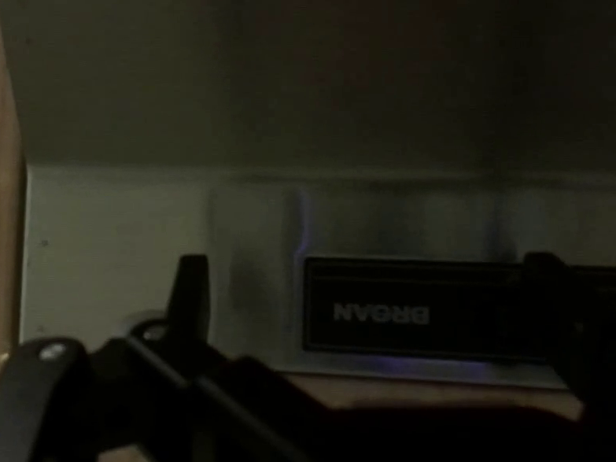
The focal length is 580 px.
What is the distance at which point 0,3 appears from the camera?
4.85 inches

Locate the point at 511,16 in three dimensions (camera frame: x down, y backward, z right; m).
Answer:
(-0.047, -0.128, 0.044)

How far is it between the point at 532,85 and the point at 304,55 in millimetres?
58

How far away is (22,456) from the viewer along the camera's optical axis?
0.079 metres

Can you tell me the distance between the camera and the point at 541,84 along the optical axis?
0.491 feet

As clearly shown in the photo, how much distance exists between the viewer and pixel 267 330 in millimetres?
188

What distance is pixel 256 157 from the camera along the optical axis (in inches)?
7.25

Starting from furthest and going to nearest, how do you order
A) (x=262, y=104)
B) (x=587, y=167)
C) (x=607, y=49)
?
(x=587, y=167) > (x=262, y=104) > (x=607, y=49)

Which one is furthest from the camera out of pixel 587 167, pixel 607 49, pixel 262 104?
pixel 587 167

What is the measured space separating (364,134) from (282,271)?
0.051 metres

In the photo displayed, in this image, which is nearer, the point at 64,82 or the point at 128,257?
the point at 64,82

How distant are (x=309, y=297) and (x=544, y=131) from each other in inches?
3.33

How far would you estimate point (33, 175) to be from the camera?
0.636 ft

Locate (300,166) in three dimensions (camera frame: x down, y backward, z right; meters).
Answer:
(-0.021, -0.188, -0.003)

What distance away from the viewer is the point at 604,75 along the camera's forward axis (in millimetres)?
146

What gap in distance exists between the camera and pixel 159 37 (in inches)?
5.27

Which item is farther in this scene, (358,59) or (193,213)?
(193,213)

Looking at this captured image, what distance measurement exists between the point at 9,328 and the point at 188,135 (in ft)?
0.316

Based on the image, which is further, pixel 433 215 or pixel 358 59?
pixel 433 215

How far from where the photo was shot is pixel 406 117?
0.537 ft

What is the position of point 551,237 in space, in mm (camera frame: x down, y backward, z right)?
(2, -184, 74)

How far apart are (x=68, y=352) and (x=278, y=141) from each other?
9.5 cm

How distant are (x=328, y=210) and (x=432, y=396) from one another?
0.067 m
